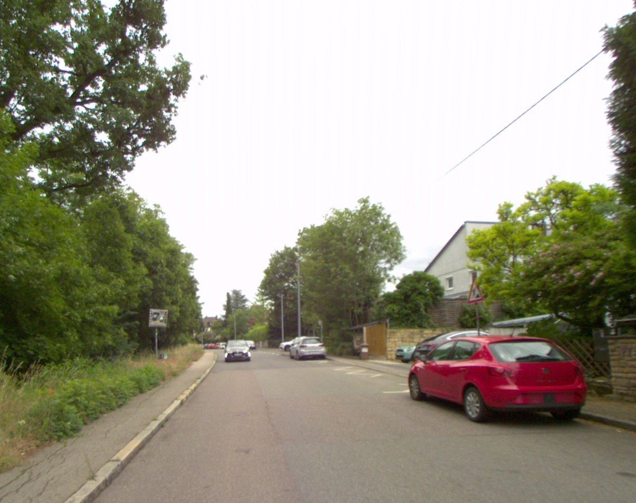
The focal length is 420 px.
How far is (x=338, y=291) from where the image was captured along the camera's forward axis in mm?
29683

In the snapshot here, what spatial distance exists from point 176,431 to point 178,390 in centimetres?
506

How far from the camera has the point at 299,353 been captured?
83.2 ft

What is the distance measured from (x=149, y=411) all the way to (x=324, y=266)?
20863 millimetres

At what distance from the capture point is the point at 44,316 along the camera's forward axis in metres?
11.0

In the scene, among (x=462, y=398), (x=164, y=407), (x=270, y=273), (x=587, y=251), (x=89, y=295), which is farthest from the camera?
(x=270, y=273)

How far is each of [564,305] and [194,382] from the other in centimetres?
1074

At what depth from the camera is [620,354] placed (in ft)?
27.9

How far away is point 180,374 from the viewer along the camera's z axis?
1685cm

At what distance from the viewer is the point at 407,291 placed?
25.3 m

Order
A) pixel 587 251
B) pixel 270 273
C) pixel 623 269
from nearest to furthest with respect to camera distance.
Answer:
1. pixel 623 269
2. pixel 587 251
3. pixel 270 273

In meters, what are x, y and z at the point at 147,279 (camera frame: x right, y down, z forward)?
(-9.58, 1.45, 22.57)

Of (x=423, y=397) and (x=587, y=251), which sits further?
(x=587, y=251)

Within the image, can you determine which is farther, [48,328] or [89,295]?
[89,295]

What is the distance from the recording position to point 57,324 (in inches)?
432

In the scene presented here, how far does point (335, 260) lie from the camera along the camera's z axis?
32824mm

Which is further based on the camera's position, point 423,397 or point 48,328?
point 48,328

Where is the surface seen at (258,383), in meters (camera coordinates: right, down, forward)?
(-2.11, 4.61, 14.19)

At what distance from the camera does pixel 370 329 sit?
24601mm

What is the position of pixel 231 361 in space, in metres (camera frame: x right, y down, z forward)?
(-5.92, 7.32, 27.07)

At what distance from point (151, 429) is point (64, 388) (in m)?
2.55

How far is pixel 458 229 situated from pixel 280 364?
21.4 m

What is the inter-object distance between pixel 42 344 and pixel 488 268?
1348cm
